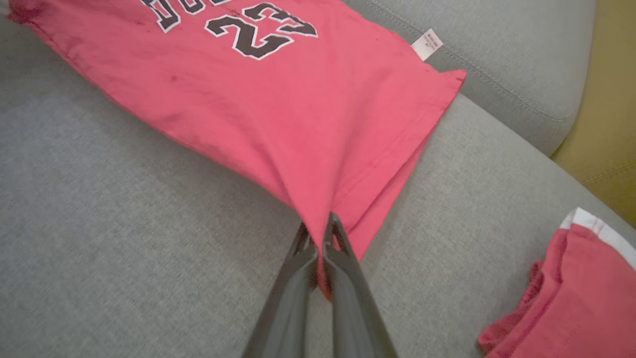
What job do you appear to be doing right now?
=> I seem to be folding or moving a piece of fabric with my gripper.
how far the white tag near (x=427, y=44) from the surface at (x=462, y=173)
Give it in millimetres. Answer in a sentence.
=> It comes to 278 mm.
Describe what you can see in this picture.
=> A gripper pinches a printed garment on an upholstered surface, with another folded piece of fabric lying off to the right.
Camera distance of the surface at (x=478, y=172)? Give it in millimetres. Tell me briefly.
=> About 199 mm.
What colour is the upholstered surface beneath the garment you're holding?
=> Grey
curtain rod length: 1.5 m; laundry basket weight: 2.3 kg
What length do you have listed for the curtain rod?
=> The curtain rod is listed as 1.5 m long.
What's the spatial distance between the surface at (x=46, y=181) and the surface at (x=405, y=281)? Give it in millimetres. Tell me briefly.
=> About 213 mm apart.
